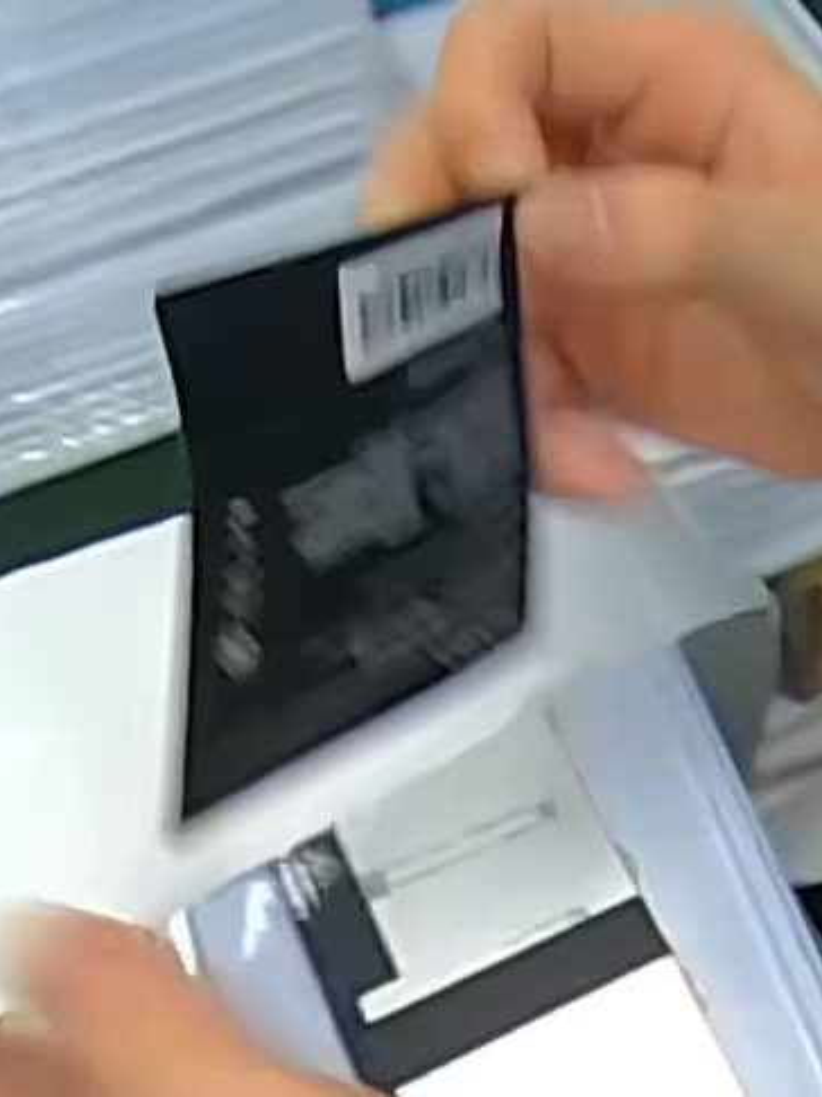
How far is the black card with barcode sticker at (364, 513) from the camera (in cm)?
22.4
